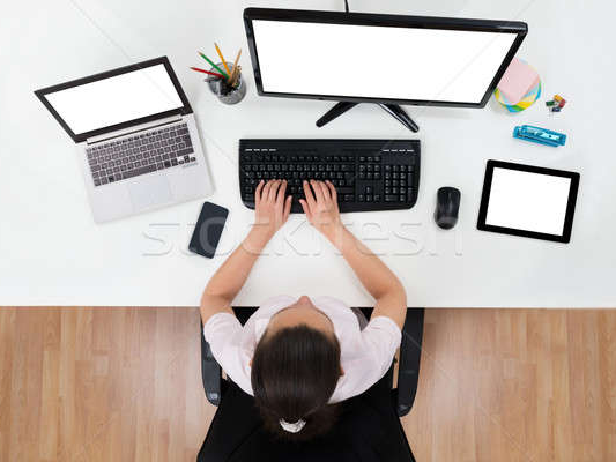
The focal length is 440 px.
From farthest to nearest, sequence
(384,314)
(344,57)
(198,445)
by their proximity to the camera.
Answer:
(198,445) → (384,314) → (344,57)

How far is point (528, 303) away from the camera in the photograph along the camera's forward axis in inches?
43.2

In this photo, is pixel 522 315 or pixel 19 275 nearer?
pixel 19 275

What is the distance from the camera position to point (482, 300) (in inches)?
43.4

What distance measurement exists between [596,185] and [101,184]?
1253 mm

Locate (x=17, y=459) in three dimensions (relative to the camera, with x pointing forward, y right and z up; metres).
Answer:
(1.69, -1.13, -0.89)

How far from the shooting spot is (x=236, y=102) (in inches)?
44.1

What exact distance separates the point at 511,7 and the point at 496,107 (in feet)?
0.86

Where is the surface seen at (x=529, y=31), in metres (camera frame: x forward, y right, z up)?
(1.13, 0.57, 0.51)

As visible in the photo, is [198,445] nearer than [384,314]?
No

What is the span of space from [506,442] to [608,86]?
1.30m

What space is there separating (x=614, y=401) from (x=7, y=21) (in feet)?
7.77

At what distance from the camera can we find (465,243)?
1.10 meters

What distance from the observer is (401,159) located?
3.60ft

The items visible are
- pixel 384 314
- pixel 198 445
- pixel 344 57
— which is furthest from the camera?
pixel 198 445

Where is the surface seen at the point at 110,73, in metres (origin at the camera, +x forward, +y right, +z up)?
(0.93, -0.43, 0.34)

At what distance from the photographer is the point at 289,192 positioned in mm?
1106

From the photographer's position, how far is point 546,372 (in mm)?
1692

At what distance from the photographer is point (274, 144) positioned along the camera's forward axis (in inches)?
43.4

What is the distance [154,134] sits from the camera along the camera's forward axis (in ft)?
3.59

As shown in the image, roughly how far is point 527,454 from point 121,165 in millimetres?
1753

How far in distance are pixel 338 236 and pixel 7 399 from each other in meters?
1.54

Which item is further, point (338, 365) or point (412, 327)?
point (412, 327)
